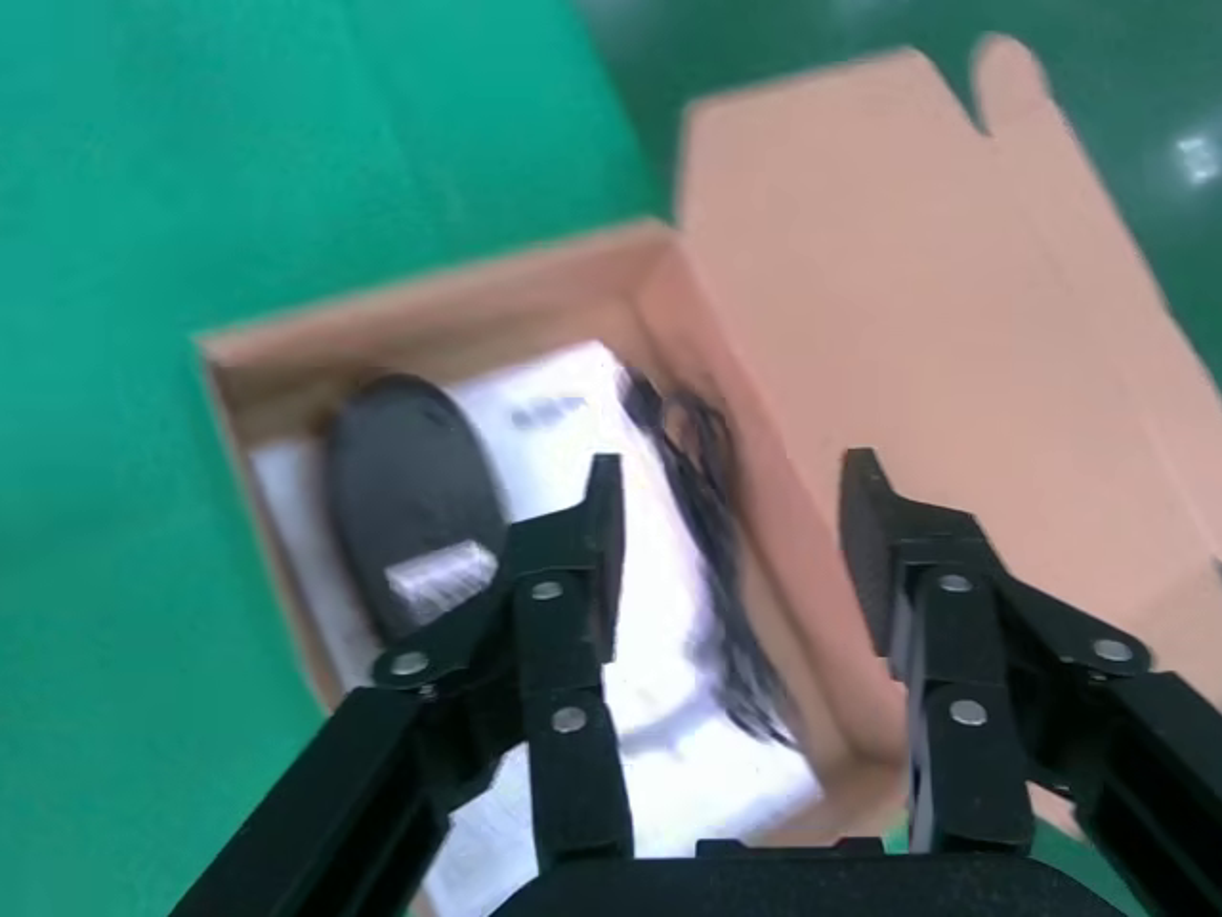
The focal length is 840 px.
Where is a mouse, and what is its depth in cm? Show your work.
Position in the image: (415, 497)
Edge pixels: (335, 535), (489, 463)
Span in the image = √((489 − 335)² + (535 − 463)²) = 170 px
Real span ≈ 5.7 cm
Depth = focal length × real span / span in the image = 840 × 5.7 / 170 = 28.2 cm
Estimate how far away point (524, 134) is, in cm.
38.8
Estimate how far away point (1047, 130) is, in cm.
41.1
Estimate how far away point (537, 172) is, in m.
0.38
